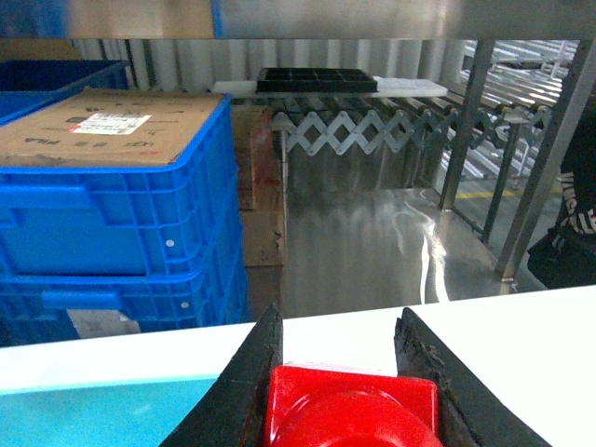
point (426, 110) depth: 1419 millimetres
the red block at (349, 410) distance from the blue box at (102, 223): 469 millimetres
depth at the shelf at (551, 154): 864 millimetres
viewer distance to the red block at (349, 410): 64 millimetres
